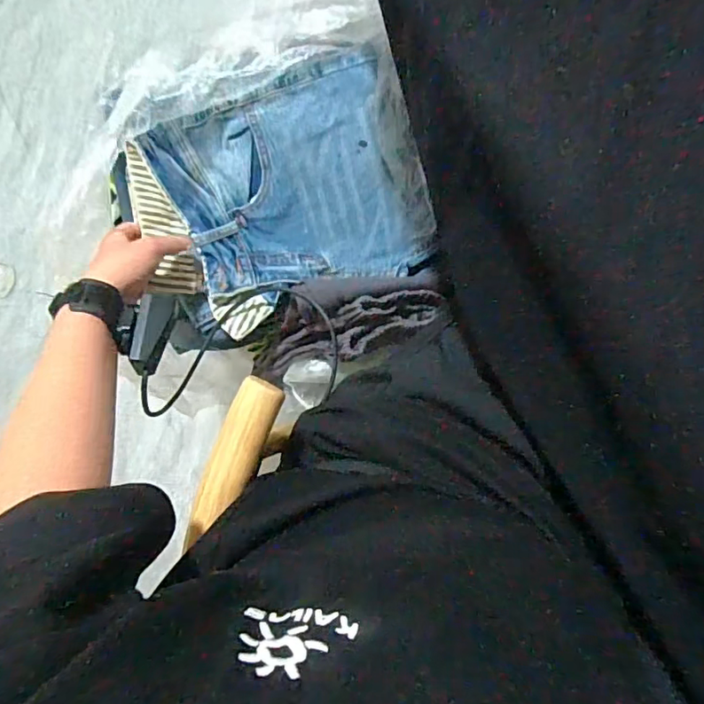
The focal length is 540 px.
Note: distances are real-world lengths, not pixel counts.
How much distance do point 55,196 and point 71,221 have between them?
2.58 inches

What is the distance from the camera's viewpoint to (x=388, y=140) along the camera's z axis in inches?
22.16

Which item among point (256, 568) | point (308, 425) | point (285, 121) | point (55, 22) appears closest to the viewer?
point (256, 568)

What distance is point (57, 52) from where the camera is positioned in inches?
49.10

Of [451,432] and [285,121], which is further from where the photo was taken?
[285,121]

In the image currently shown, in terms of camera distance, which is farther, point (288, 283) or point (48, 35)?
point (48, 35)

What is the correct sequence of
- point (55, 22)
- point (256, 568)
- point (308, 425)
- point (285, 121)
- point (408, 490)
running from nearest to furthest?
point (256, 568)
point (408, 490)
point (308, 425)
point (285, 121)
point (55, 22)

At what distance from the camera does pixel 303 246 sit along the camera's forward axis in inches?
24.09

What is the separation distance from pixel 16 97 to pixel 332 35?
114.2 cm

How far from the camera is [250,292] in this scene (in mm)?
601

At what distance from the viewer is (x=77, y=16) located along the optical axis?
4.075ft

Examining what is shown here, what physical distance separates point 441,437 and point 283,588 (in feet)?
0.566

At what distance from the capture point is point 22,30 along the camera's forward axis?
1.289 meters

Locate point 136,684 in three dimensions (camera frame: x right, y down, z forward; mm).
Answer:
(-101, 155, 250)

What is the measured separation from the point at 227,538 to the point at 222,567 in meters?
0.019

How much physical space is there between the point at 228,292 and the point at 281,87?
0.226 m

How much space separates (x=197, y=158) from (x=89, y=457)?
346mm

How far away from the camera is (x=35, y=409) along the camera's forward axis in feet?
1.268

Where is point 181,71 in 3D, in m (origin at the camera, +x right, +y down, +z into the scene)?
(-0.176, -0.289, 0.549)

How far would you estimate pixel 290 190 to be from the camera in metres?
0.595

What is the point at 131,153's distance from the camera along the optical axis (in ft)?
1.930

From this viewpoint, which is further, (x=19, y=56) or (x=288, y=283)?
(x=19, y=56)

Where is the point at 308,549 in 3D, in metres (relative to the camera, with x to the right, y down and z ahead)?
(-0.028, 0.130, 0.354)
